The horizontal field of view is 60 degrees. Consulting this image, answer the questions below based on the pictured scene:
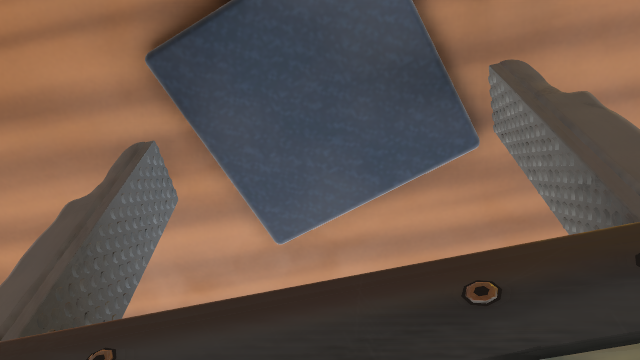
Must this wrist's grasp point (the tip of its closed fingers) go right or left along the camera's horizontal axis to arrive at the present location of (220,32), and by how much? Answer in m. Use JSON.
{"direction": "left", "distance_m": 0.035}

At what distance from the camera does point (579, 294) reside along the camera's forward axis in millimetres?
64

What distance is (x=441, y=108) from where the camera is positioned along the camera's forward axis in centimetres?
19.7

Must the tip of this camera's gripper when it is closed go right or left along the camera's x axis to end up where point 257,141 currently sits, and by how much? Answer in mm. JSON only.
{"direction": "left", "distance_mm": 24}

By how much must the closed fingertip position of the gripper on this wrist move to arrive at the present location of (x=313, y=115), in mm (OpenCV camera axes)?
(-4, -9, 14)

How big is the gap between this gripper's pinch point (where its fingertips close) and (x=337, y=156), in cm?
2.2

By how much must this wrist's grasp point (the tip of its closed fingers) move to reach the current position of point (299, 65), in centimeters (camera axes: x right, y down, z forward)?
(-0.8, -2.5, 0.6)

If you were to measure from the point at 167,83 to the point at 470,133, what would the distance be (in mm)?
110

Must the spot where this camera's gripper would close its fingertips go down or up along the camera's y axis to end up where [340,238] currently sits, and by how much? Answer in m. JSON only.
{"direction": "down", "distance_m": 0.039}

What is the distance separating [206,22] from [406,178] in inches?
3.60

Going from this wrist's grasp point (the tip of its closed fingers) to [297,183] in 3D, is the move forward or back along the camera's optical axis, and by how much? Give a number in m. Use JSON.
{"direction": "forward", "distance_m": 0.026}

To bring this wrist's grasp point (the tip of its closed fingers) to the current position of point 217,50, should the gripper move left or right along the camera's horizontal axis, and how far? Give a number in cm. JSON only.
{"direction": "left", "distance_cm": 3.6}

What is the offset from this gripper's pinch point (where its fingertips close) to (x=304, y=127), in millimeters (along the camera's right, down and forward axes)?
(-7, -4, 16)

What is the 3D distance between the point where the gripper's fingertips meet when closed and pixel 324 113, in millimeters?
16

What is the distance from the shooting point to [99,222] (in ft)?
0.458

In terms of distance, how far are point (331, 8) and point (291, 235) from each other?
89 mm

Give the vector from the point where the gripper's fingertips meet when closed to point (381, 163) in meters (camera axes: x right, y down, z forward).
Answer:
(0.022, 0.008, 0.022)

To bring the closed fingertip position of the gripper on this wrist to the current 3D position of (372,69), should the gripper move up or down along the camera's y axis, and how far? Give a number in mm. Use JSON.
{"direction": "up", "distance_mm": 24}

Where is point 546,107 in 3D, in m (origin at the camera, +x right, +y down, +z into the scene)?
(0.056, -0.018, 0.136)

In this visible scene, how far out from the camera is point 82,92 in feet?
0.662
